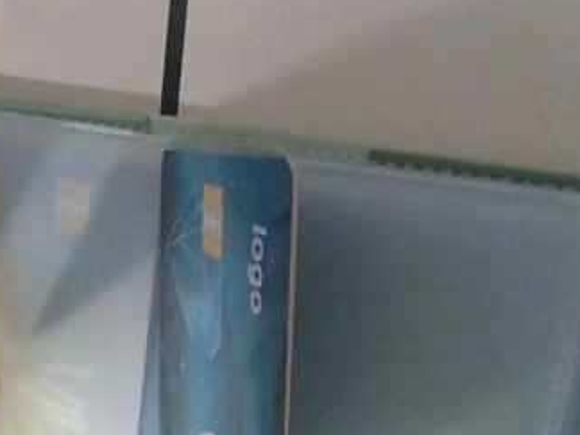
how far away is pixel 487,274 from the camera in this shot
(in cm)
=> About 11.4cm
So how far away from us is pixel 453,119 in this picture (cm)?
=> About 12.3cm
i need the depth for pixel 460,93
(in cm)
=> About 12.3cm
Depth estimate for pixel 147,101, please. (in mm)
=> About 141mm
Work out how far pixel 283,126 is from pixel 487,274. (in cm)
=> About 4.5cm
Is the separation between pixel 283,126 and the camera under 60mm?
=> No
